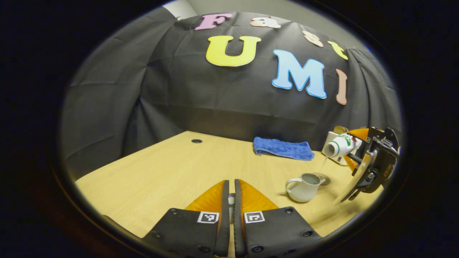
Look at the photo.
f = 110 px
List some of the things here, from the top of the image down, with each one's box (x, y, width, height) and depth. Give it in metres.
- yellow letter U: [206, 35, 55, 31]; 0.558 m
- blue letter M: [272, 49, 54, 50]; 0.499 m
- blue towel: [253, 137, 61, 24]; 0.516 m
- white ceramic pitcher: [285, 173, 41, 29]; 0.189 m

